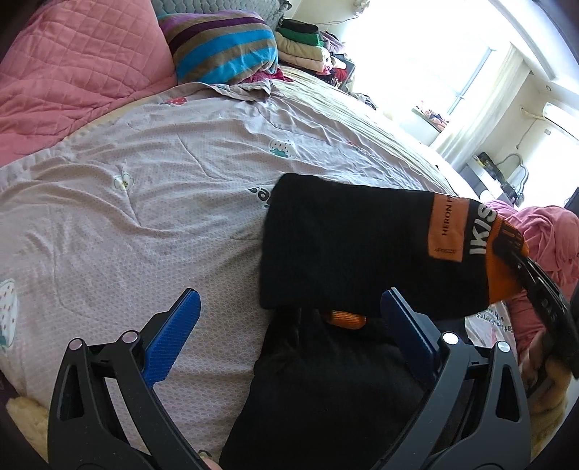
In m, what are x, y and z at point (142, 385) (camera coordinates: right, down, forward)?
(-0.042, 0.044, 0.042)

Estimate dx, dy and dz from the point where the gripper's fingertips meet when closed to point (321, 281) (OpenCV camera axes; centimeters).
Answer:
(2.8, 0.9, 5.6)

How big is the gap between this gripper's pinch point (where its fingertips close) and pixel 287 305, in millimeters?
63

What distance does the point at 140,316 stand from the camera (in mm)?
148

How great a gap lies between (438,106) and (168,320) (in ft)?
11.367

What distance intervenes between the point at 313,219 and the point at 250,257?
8.3 cm

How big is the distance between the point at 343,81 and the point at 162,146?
229.2 cm

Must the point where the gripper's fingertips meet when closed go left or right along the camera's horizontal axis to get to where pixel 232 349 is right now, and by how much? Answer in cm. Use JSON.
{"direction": "left", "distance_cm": 4.9}

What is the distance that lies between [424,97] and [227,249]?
3.229m

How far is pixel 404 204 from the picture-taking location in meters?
0.197

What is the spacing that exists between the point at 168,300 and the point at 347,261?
0.165 m

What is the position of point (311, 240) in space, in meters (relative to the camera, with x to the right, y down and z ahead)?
(0.021, 0.009, 0.202)

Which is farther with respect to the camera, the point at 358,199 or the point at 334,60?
the point at 334,60

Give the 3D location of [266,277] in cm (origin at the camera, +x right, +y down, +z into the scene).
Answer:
(-2.0, 4.2, 19.5)

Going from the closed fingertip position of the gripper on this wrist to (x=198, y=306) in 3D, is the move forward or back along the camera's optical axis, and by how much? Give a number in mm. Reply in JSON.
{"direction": "back", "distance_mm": 25}

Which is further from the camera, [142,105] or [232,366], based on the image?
[142,105]

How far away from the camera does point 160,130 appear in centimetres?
30.8

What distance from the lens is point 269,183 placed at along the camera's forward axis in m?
0.332

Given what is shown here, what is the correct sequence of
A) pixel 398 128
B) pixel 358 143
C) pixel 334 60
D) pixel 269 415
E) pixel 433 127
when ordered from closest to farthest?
1. pixel 269 415
2. pixel 358 143
3. pixel 398 128
4. pixel 334 60
5. pixel 433 127

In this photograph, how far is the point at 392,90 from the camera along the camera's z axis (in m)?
2.141

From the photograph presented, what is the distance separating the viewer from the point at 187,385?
0.130 metres

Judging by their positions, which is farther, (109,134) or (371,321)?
(109,134)

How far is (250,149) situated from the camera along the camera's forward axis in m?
0.374

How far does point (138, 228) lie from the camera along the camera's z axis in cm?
19.9

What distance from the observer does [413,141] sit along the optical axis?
131.5cm

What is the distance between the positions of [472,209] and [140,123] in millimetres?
495

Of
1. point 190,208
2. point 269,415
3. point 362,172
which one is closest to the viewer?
point 269,415
